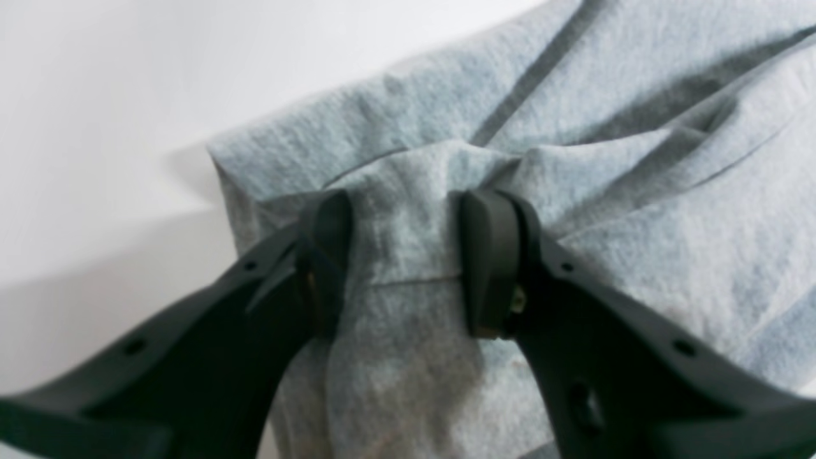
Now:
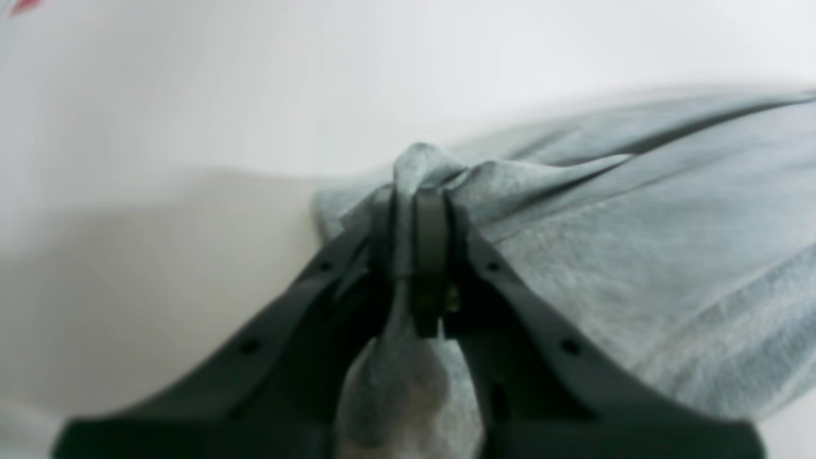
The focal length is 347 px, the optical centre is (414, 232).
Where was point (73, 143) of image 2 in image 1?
out of view
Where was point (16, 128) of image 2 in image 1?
out of view
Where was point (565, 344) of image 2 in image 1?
on the gripper
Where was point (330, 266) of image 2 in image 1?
on the gripper
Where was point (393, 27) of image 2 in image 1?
out of view
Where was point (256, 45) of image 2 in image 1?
out of view
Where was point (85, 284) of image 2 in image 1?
out of view
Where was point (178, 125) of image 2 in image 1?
out of view
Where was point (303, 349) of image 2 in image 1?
on the gripper
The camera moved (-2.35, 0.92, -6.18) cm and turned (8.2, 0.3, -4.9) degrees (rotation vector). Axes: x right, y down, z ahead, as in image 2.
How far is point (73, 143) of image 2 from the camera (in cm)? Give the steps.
Match in image 1: out of view, so can't triangulate
Depth ≈ 14.4 cm
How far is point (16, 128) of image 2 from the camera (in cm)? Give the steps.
Match in image 1: out of view, so can't triangulate
Depth ≈ 14.1 cm
